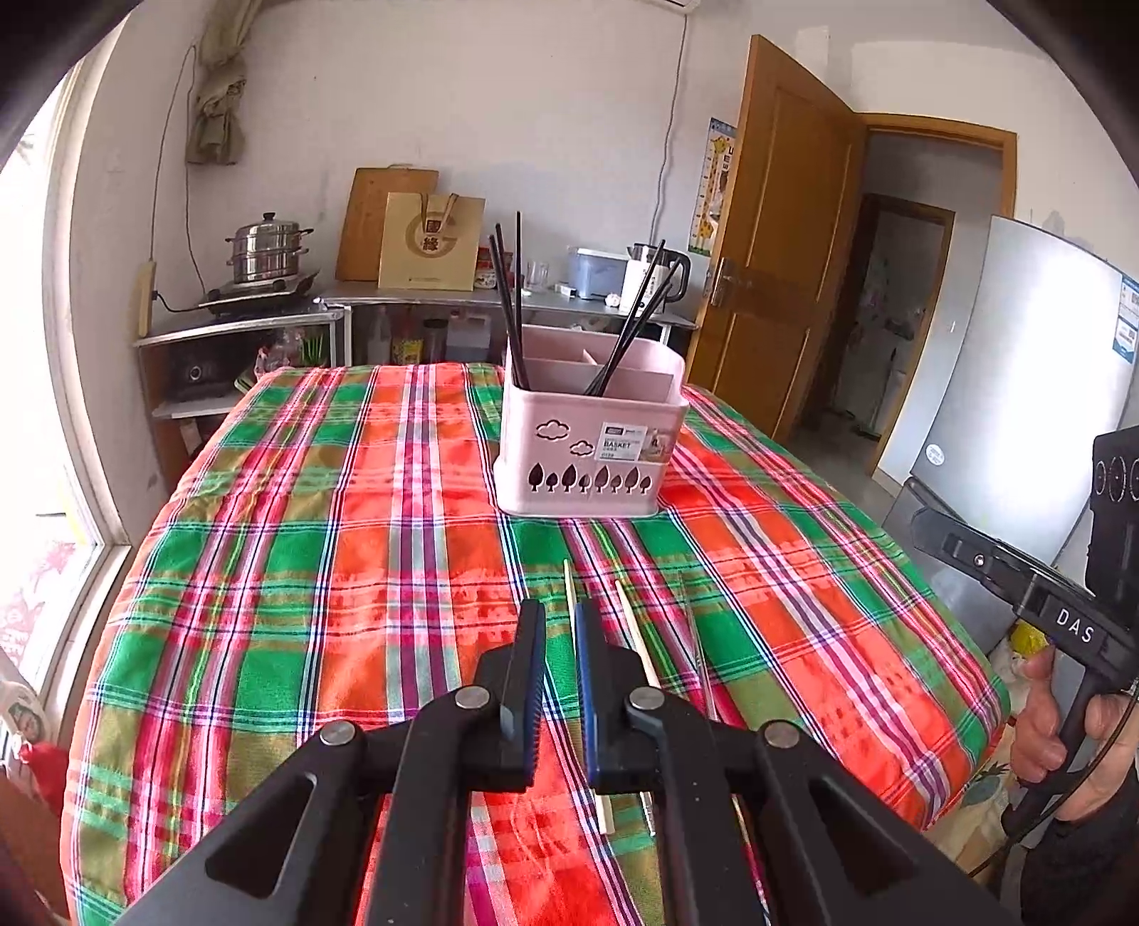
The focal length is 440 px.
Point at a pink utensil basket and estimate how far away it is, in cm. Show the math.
Location: (575, 454)
Endpoints: (502, 417), (676, 438)
Size in pixels = √((676 - 502)² + (438 - 417)²) = 175 px
True size ≈ 14.5 cm
Depth = focal length × true size / size in pixels = 440 × 14.5 / 175 = 36.5 cm
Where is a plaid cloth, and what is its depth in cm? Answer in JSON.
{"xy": [334, 564], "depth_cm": 27.9}
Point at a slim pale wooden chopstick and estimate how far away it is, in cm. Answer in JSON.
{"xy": [603, 805], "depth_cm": 17.7}
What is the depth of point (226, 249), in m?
1.04
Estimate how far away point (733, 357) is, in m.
1.54
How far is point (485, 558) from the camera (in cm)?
31.7
